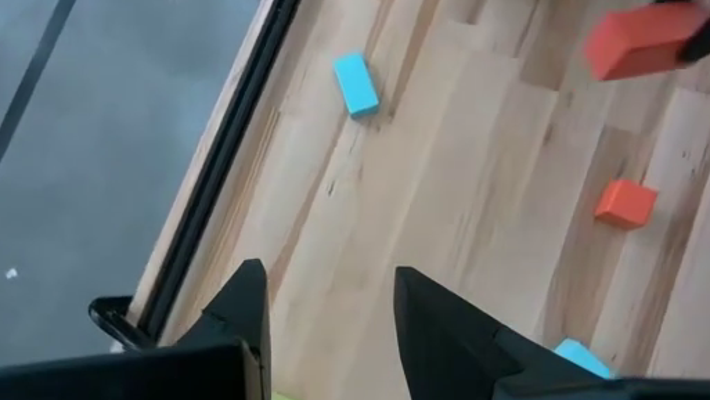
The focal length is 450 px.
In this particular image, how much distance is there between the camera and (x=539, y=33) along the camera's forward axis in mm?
431

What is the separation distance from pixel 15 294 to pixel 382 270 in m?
1.568

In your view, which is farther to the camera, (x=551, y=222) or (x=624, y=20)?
(x=551, y=222)

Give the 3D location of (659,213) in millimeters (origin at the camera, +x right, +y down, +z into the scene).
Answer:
(250, 12, 384)

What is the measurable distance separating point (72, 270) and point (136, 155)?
433 millimetres

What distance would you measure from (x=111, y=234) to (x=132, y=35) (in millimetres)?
724

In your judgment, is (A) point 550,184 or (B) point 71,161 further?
(B) point 71,161

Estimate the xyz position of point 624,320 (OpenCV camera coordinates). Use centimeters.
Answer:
(21.6, 9.7, 37.0)

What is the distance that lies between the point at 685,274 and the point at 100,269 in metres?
1.503

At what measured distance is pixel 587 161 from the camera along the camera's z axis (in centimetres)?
40.1

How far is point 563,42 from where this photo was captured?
1.397 feet

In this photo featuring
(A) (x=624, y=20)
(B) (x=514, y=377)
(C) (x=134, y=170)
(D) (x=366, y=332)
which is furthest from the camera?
(C) (x=134, y=170)

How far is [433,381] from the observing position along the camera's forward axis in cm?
8.2

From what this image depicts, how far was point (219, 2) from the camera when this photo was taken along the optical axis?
1541 mm

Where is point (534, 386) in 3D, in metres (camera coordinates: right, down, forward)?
(0.024, 0.025, 0.060)

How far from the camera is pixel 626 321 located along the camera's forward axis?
370 mm

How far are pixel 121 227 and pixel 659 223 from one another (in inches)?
56.98

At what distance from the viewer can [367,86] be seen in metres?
0.431

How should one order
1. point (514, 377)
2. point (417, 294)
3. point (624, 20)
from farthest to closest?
1. point (624, 20)
2. point (417, 294)
3. point (514, 377)

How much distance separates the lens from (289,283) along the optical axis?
16.21 inches

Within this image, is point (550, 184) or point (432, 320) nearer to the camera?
point (432, 320)

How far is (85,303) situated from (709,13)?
160.1 cm

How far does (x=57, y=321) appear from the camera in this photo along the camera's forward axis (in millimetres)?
1374
